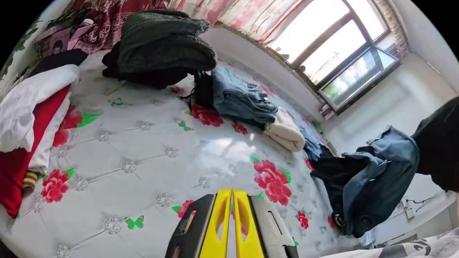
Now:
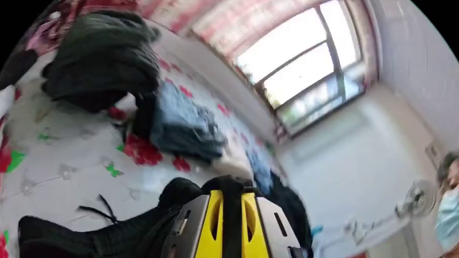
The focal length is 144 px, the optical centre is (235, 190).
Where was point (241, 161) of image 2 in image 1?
[293, 128]
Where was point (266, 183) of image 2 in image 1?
[317, 152]
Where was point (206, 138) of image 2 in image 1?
[260, 105]
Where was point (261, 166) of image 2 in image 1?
[310, 139]
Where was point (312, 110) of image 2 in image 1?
[354, 84]
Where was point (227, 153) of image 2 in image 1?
[279, 120]
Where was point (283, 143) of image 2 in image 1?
[329, 119]
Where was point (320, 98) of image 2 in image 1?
[360, 72]
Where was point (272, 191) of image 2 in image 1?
[324, 161]
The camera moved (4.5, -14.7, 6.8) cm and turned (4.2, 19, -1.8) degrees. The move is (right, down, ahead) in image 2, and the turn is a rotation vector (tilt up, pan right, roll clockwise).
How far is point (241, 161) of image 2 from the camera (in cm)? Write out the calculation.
In image 1: (293, 128)
Lens distortion: too large to triangulate
Depth by eye ≈ 85.7 cm
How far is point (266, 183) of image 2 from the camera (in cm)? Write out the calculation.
In image 1: (317, 152)
Lens distortion: too large to triangulate
Depth by eye ≈ 122.8 cm
